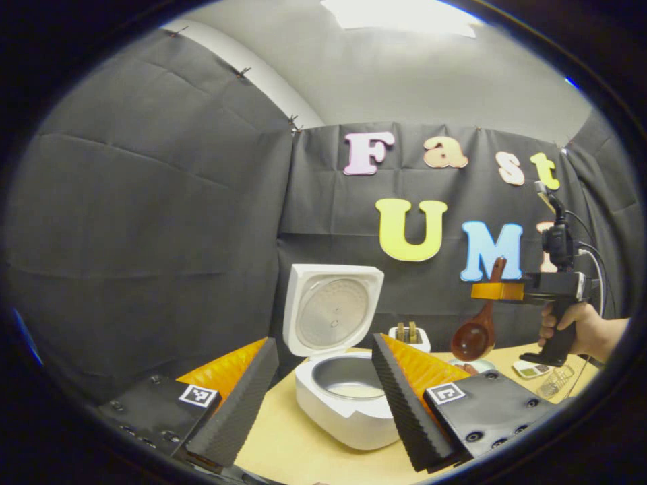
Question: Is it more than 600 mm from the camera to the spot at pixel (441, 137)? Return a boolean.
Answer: True

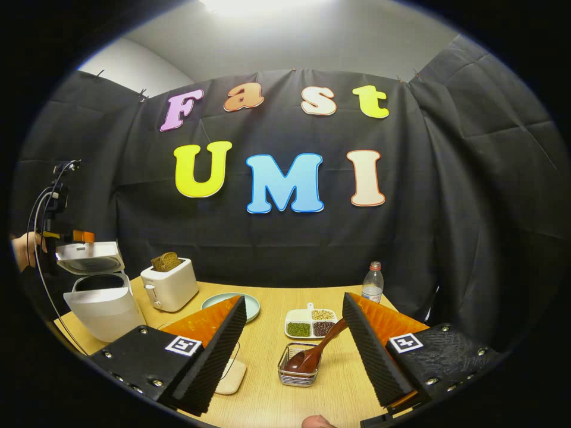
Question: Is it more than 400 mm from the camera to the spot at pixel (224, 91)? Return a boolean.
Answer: True

